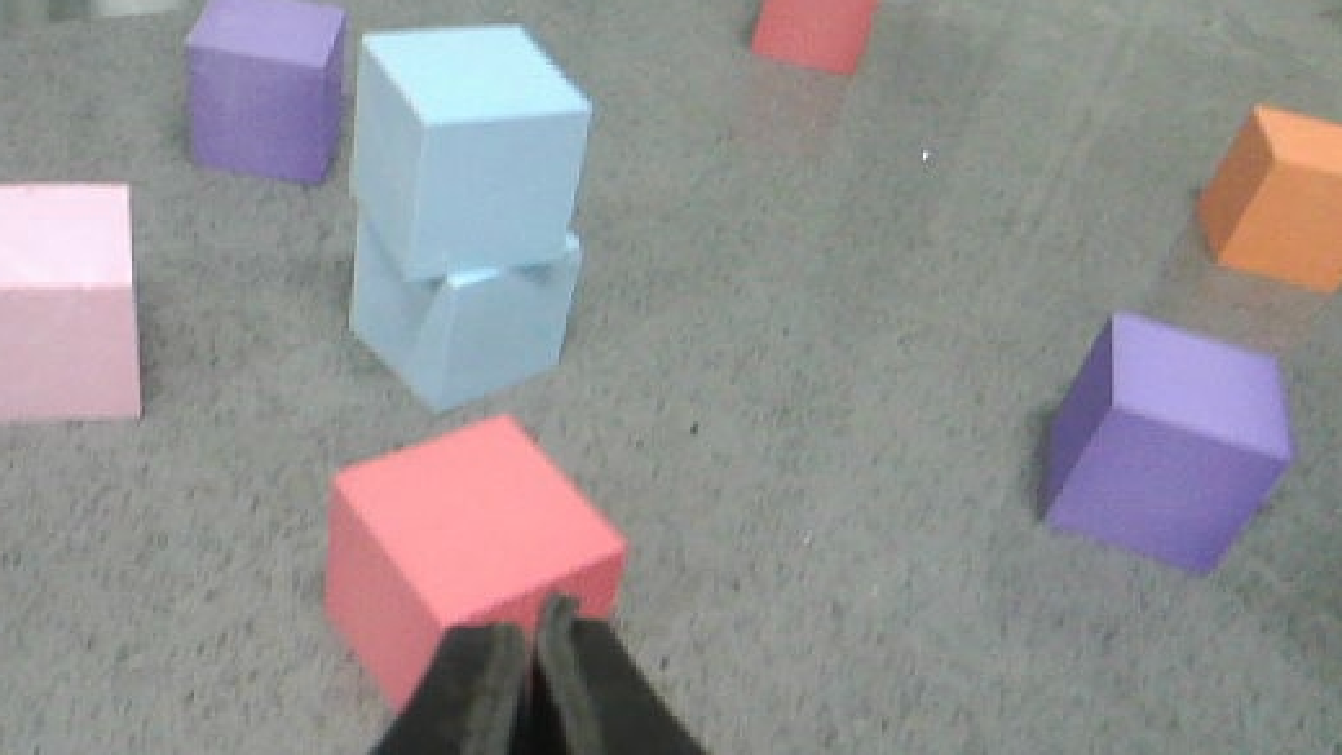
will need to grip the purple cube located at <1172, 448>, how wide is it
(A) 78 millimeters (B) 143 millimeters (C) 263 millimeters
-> A
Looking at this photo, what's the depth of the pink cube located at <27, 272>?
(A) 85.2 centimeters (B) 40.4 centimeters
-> B
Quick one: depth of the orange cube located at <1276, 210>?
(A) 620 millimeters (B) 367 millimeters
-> A
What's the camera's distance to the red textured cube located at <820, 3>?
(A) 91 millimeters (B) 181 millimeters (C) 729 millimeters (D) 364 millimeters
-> C
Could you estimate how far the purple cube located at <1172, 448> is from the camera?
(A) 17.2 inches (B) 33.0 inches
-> A
